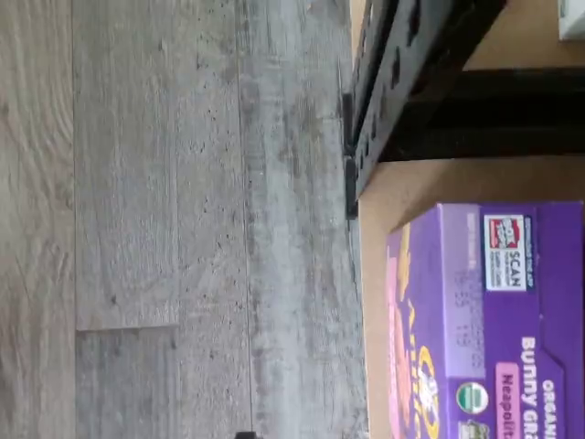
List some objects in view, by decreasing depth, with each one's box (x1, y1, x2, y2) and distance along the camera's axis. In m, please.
1. black metal shelf: [345, 0, 585, 216], 0.286 m
2. purple cracker box: [387, 203, 585, 439], 0.181 m

